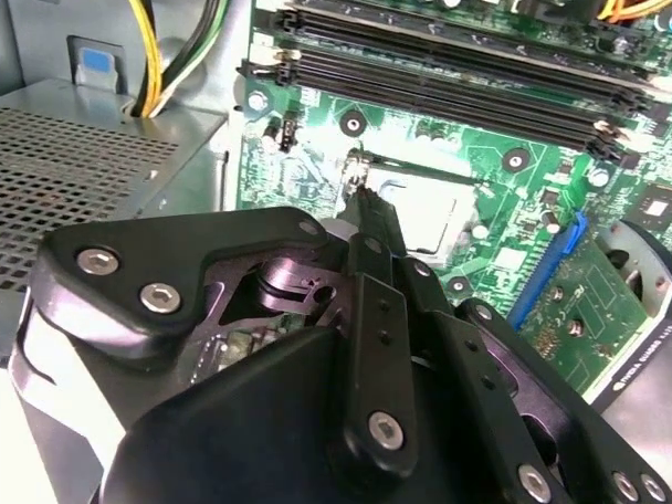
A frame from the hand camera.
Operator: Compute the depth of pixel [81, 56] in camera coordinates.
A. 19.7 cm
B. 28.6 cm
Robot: A
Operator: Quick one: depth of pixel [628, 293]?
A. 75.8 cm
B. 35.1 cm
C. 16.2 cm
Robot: C
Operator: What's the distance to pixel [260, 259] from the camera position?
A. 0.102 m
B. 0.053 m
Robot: A
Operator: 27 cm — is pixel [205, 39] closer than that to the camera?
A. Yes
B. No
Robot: A
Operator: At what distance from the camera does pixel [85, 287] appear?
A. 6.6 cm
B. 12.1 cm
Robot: A
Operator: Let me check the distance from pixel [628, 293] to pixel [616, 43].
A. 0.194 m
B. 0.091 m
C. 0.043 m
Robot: B
